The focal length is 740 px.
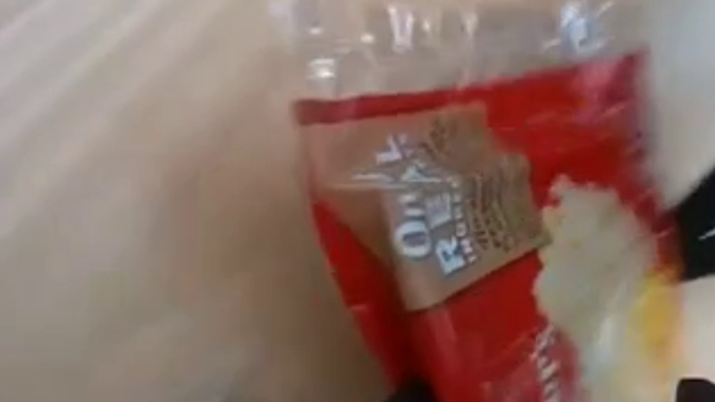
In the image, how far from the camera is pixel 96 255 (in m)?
0.10

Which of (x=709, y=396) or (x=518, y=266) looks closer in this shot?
(x=709, y=396)

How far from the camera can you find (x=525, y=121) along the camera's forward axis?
0.421 ft

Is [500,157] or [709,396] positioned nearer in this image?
[709,396]

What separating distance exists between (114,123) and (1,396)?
3.7 cm

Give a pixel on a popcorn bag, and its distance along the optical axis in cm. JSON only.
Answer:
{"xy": [523, 328], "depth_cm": 11.6}

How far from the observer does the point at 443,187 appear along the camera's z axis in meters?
0.11

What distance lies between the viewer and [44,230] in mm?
99

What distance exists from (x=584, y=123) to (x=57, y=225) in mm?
90

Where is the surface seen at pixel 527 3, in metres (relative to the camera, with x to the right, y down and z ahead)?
(0.036, -0.042, 0.158)

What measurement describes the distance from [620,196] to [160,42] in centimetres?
8.6

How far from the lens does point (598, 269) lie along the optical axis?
0.13 meters

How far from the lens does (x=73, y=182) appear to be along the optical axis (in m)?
0.10

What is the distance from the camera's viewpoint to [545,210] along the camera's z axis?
125 mm

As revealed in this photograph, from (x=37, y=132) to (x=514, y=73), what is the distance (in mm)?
76

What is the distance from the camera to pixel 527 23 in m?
0.14

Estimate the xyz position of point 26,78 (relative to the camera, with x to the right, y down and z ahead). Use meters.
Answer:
(-0.039, -0.014, 0.099)
